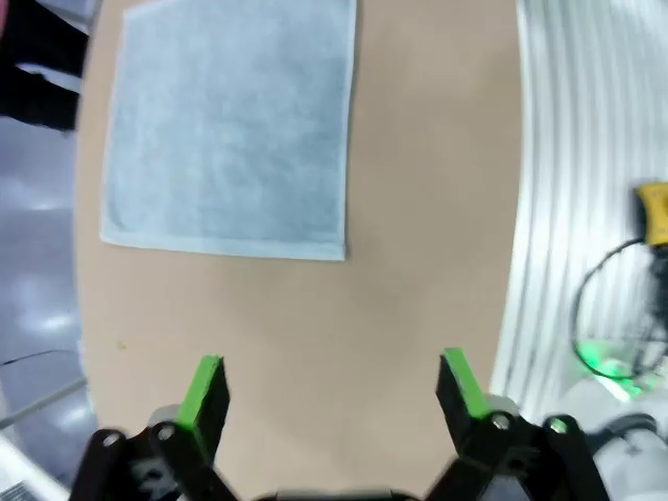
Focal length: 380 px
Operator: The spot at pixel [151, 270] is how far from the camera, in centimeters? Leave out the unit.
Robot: 45.6
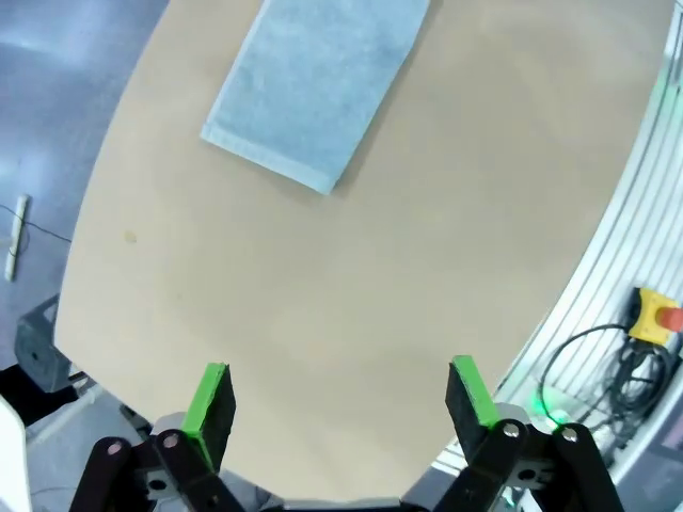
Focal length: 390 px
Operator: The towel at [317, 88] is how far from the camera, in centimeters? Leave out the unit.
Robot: 39.1
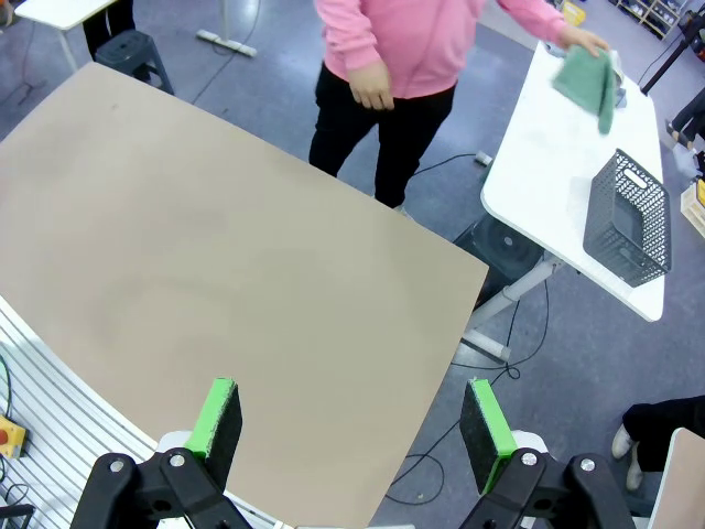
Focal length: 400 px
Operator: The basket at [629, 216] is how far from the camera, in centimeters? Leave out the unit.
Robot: 95.7
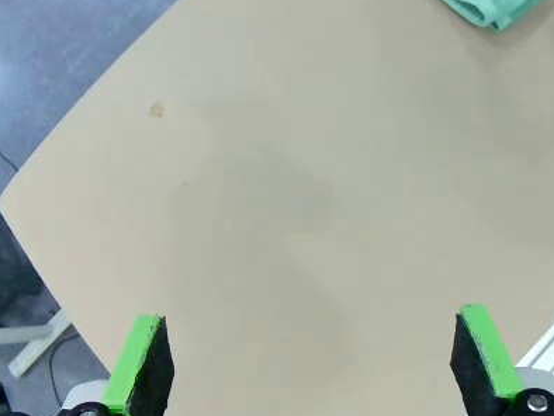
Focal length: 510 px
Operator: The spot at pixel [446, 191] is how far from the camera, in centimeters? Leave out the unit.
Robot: 51.7
